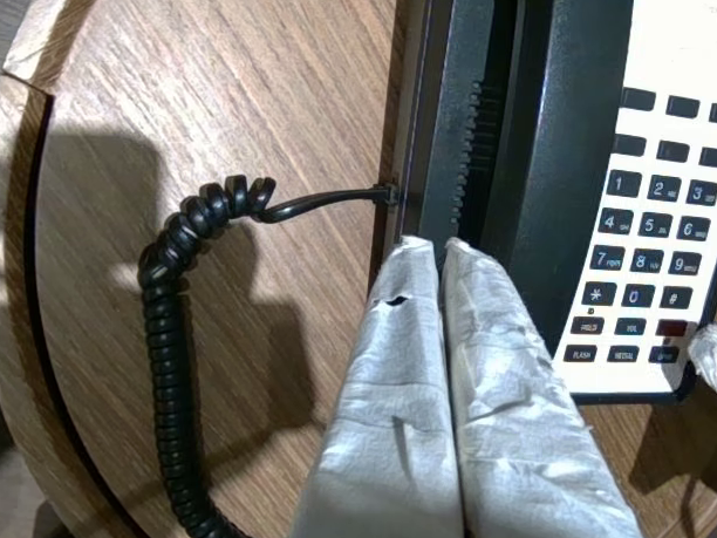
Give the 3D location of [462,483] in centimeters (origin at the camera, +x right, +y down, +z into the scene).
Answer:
(1.2, 2.5, 8.7)

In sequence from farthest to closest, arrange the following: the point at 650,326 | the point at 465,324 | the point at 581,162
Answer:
the point at 650,326 > the point at 581,162 > the point at 465,324

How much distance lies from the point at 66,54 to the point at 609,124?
18.7 centimetres

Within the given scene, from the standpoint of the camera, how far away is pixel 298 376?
31.5 cm

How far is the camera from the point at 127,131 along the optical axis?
0.923 ft

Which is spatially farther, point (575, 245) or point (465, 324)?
point (575, 245)

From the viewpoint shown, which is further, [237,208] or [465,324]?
[237,208]

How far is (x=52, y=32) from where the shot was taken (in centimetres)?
26.5

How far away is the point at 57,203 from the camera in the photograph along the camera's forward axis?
276 mm

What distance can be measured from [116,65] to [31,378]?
118 mm

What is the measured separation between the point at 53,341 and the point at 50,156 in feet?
0.221

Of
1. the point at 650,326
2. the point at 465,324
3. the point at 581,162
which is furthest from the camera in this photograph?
the point at 650,326

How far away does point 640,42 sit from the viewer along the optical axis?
0.284m

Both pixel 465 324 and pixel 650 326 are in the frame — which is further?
pixel 650 326

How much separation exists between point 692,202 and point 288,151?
164 mm

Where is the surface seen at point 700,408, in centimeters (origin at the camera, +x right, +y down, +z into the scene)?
(18.0, 7.3, 39.3)

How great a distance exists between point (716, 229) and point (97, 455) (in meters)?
0.267

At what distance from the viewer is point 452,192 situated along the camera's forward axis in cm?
27.4

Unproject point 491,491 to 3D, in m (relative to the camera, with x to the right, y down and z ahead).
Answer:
(0.015, 0.025, 0.083)

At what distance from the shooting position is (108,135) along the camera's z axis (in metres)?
0.279

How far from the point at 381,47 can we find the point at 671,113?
116 mm

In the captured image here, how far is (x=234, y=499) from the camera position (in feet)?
1.031

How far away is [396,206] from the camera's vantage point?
0.961ft
